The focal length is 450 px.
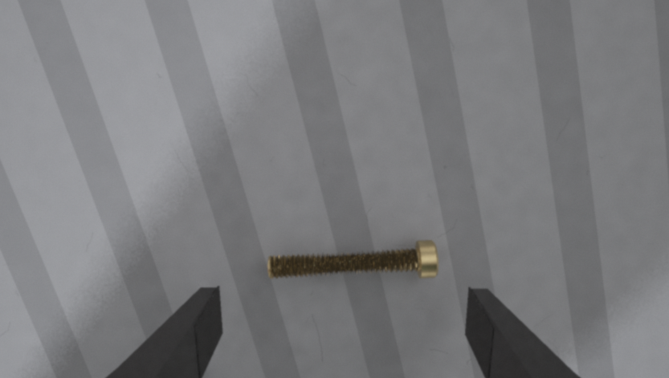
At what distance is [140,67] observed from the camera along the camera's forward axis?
0.462ft

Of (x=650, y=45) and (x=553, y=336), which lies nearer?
(x=650, y=45)

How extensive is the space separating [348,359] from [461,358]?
0.134ft

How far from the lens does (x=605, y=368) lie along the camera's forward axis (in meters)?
0.164

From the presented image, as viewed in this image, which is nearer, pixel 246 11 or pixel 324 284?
pixel 246 11

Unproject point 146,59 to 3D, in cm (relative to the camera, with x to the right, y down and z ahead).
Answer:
(-5.8, -4.0, 14.0)

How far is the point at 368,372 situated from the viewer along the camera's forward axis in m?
0.165

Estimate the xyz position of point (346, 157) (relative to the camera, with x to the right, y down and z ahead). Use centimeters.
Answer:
(0.4, -1.0, 14.7)

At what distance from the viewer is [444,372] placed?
0.165 m

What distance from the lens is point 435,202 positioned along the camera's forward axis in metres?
0.150

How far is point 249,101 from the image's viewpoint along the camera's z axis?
0.469ft

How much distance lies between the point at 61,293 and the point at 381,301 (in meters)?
0.112

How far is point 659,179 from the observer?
148mm

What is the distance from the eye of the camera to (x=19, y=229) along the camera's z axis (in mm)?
153

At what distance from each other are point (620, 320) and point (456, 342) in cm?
5.8

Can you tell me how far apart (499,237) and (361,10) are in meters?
0.087
